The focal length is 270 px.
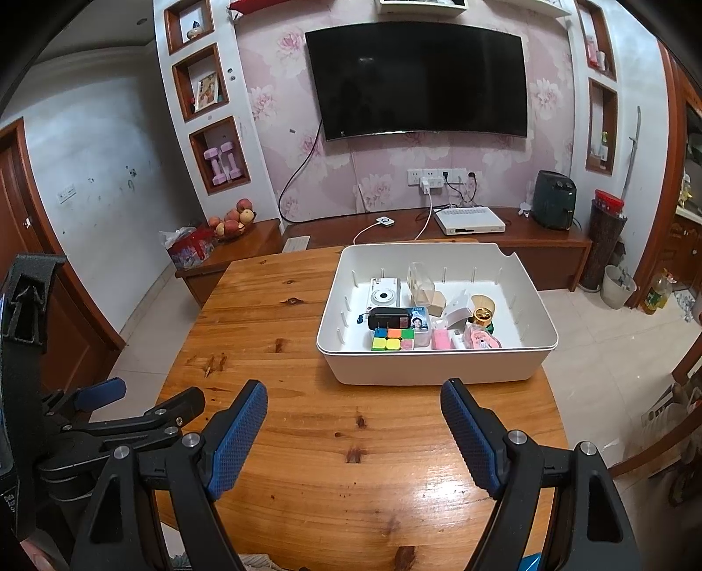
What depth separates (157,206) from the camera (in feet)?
6.158

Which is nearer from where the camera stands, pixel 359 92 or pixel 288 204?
pixel 359 92

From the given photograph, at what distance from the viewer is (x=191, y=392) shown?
0.461 feet

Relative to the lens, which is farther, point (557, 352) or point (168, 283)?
point (168, 283)

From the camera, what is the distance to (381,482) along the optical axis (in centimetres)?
26.7

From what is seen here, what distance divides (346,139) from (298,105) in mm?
310

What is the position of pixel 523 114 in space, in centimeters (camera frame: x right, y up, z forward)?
(86.2, 100.5, 91.3)

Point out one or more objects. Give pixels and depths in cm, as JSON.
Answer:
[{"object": "small box", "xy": [420, 323], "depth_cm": 39.3}, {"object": "white bin", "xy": [533, 351], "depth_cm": 26.9}]

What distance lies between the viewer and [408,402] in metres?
0.340

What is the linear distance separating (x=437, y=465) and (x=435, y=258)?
1.129 feet

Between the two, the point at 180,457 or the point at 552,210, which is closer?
the point at 180,457

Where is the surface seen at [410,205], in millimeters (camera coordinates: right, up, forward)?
(311, 585, 1412)

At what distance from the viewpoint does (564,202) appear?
1.010 m

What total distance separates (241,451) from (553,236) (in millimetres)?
1535

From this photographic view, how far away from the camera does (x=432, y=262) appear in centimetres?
47.7

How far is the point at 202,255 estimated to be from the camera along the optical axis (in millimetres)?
1115

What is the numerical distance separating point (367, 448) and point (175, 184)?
289.4 cm

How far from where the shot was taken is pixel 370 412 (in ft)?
1.109
